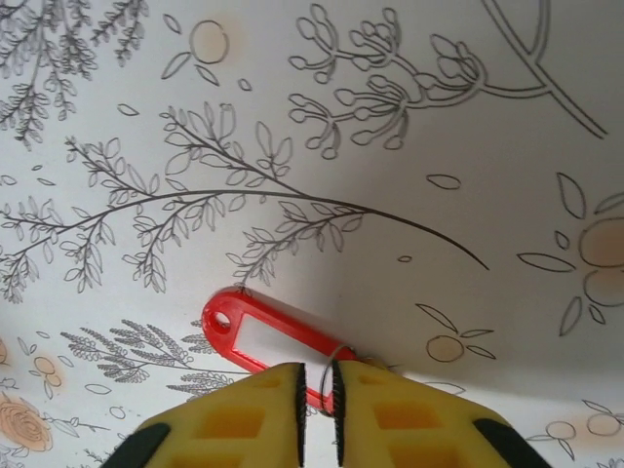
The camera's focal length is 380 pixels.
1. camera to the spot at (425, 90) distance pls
7.5 centimetres
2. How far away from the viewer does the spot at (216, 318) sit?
10.8 centimetres
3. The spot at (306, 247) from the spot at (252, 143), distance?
2.8 centimetres
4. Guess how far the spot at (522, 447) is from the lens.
5.5 centimetres
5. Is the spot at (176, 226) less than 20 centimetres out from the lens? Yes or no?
Yes
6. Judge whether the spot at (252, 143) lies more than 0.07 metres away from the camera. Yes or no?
Yes
